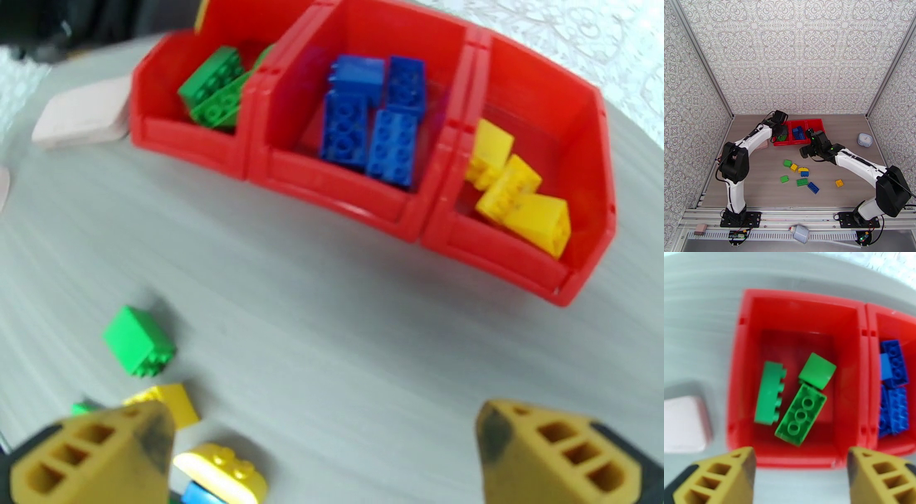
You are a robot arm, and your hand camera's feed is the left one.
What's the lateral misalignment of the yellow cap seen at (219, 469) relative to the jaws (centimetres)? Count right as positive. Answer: -6.9
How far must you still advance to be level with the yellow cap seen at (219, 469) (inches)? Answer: 1.4
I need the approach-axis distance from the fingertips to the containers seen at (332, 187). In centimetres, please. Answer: 15.1
